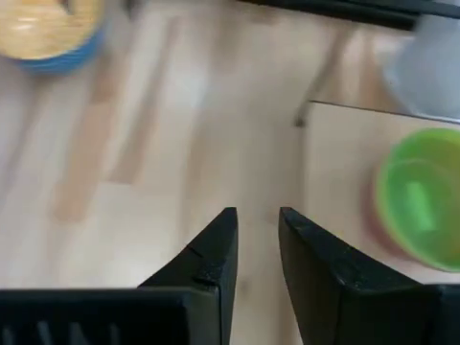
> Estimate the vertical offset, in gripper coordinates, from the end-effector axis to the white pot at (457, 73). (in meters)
Up: 0.041 meters.
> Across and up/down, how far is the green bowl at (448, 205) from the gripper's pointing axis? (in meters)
Right: 0.177 meters; down: 0.067 meters.
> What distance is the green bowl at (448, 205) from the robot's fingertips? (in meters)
About 0.241 meters.
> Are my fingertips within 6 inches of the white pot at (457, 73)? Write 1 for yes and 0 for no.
0
